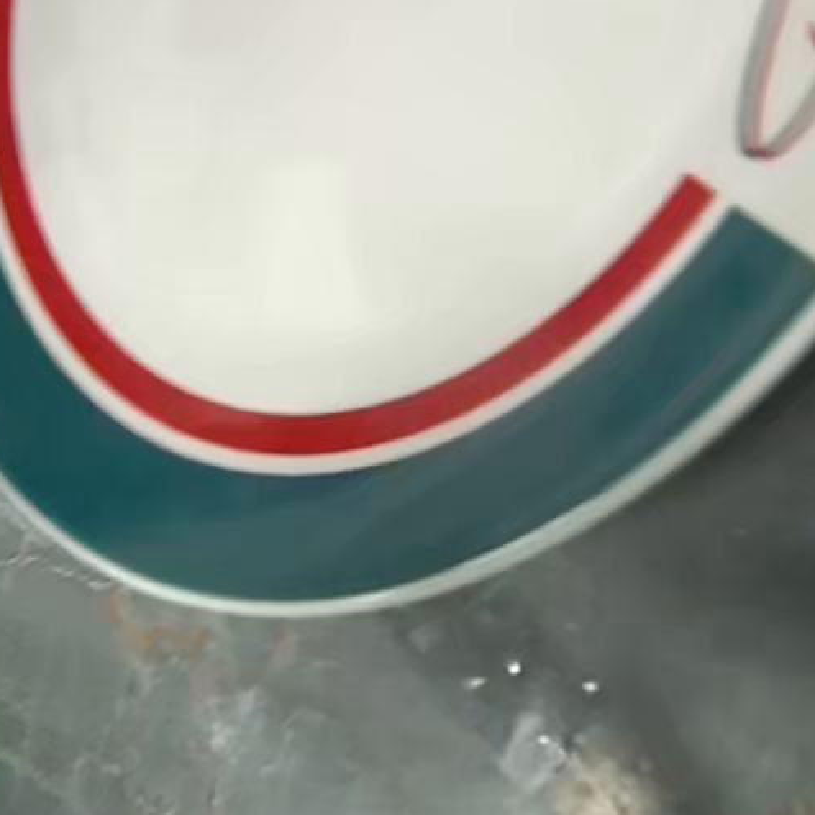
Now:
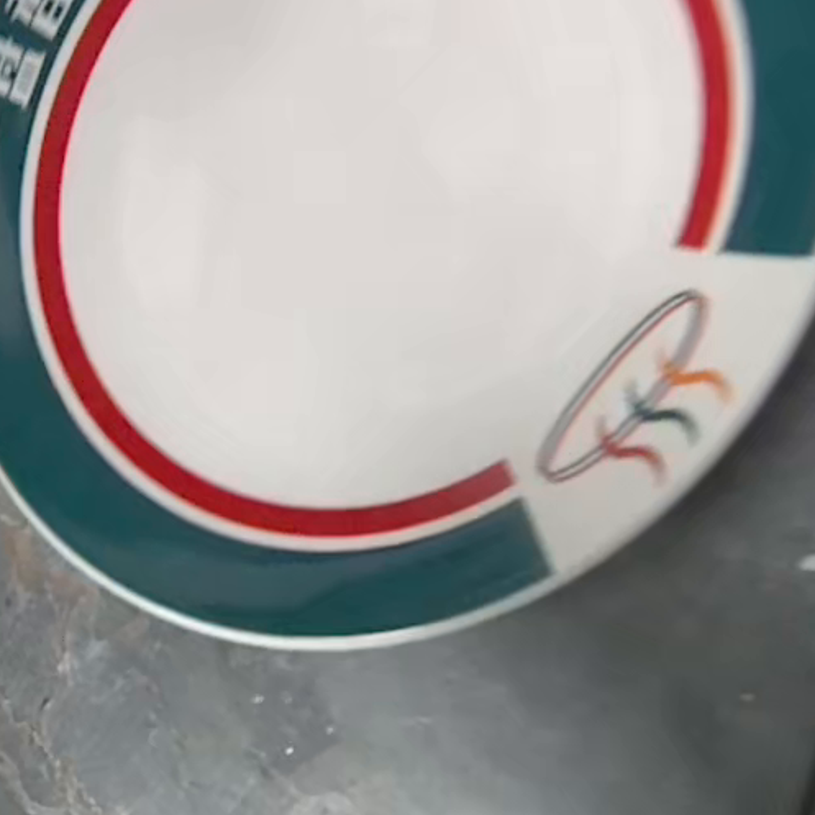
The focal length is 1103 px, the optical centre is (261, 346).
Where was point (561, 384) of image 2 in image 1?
[729, 23]
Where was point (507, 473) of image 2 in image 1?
[698, 185]
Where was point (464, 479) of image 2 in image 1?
[640, 229]
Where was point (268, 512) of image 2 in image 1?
[390, 414]
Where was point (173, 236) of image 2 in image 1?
[160, 143]
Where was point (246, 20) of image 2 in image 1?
out of view
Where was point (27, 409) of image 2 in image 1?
[54, 430]
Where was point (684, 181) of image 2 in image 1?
out of view
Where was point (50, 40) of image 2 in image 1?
out of view
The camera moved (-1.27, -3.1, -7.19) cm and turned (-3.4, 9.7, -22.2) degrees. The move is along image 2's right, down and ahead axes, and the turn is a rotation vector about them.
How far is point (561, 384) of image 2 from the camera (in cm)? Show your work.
Match in image 1: (729, 23)
Lens distortion: small, but non-square pixels can throw off triangulation
Estimated depth: about 21.3 cm
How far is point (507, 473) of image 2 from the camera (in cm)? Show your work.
Match in image 1: (698, 185)
Lens distortion: small, but non-square pixels can throw off triangulation
Estimated depth: about 21.0 cm
